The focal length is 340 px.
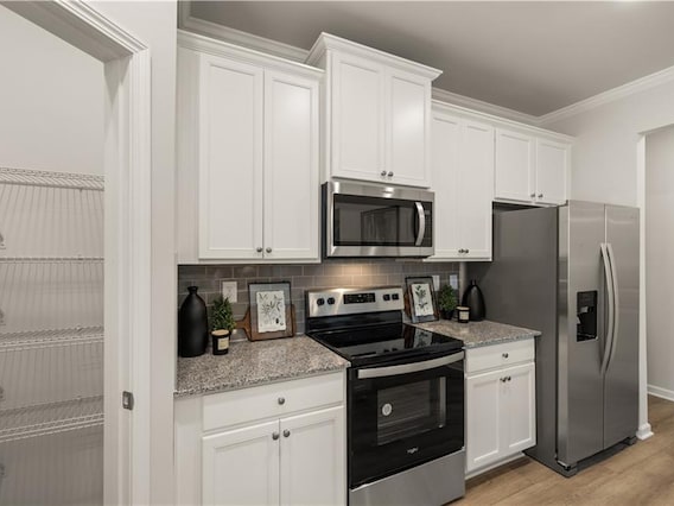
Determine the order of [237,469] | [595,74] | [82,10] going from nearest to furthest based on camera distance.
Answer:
[82,10], [237,469], [595,74]

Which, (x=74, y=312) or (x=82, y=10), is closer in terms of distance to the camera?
(x=82, y=10)

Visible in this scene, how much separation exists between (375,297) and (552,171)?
194cm

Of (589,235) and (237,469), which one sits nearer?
(237,469)

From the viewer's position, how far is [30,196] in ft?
5.25

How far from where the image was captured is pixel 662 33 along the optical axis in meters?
2.14

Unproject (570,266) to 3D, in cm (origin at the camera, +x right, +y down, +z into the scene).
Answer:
(147, 9, 220)

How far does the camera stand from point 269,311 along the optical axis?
2088 millimetres

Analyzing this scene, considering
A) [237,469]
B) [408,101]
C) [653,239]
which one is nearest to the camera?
[237,469]

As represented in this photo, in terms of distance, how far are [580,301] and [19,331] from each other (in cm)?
317

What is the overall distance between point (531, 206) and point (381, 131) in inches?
64.2

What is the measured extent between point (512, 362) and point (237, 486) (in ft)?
5.86

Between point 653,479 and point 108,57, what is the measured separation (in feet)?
12.0

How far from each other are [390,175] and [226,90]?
1027 mm

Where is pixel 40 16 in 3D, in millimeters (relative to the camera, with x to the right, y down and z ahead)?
(-872, -697, 987)

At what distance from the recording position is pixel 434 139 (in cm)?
240

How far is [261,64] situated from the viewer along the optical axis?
5.94ft

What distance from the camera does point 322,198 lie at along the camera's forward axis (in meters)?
1.98

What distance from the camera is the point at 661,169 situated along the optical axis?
136 inches

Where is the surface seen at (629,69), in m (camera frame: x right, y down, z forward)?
(2.12, -1.33, 2.54)

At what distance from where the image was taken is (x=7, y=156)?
5.06 ft

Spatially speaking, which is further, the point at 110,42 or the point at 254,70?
the point at 254,70

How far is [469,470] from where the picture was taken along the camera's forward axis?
6.83ft
